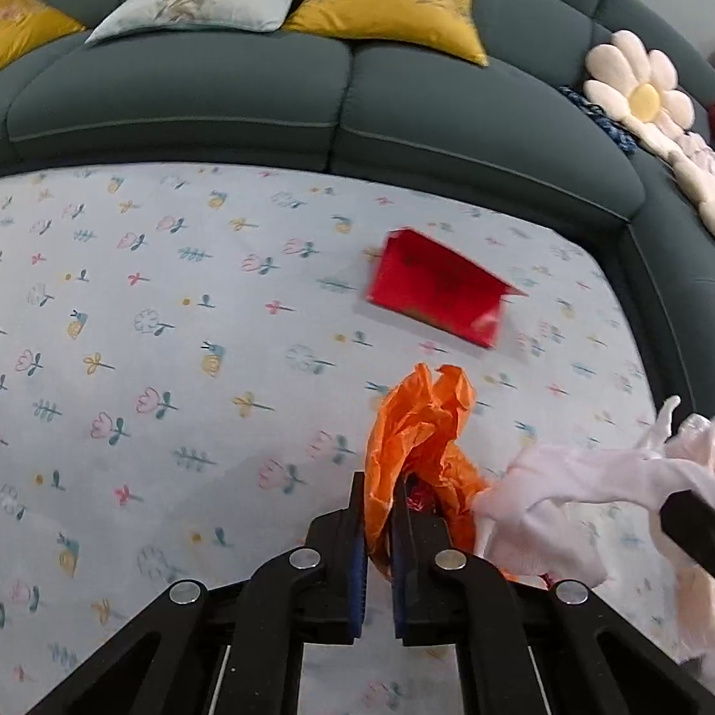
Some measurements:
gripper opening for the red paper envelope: 1.9 in
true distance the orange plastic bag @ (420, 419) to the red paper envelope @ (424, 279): 6.3 in
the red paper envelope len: 3.6 in
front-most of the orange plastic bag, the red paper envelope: The orange plastic bag
